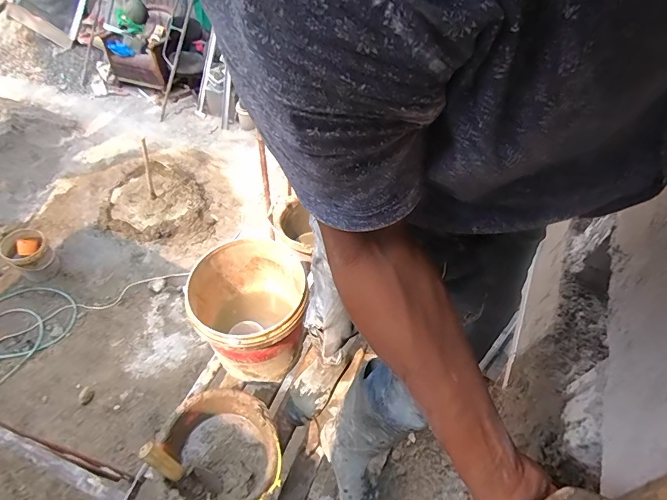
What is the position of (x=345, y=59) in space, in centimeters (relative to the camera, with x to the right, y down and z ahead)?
(0.4, -6.9, 14.0)

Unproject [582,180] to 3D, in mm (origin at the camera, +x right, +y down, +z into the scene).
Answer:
(171, -48, 267)

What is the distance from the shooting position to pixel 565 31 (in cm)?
14.6

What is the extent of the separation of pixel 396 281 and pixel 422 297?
0.030 metres

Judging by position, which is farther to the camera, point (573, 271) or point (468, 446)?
point (573, 271)

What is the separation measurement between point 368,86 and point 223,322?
117.1cm

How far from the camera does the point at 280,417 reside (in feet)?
3.773

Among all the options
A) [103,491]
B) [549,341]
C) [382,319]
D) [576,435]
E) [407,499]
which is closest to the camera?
[382,319]

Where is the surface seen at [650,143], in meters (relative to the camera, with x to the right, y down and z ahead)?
(0.194, -0.065, 0.238)

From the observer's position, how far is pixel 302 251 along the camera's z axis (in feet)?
4.331

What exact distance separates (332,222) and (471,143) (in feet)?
0.429

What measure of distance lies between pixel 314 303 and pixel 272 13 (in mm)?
693

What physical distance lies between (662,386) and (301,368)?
1.003m

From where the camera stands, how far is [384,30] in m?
0.128

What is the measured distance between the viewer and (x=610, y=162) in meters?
0.253

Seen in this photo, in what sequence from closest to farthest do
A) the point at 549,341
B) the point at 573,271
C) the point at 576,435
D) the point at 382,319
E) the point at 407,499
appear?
1. the point at 382,319
2. the point at 576,435
3. the point at 549,341
4. the point at 573,271
5. the point at 407,499

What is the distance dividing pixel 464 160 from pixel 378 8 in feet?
0.303

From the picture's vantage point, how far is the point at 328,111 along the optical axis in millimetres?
167

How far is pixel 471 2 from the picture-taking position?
0.126m

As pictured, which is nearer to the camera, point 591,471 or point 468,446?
point 468,446

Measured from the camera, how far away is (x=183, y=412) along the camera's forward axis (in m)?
0.974

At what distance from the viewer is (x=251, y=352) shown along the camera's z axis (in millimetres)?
966

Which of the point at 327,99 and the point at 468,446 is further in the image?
the point at 468,446
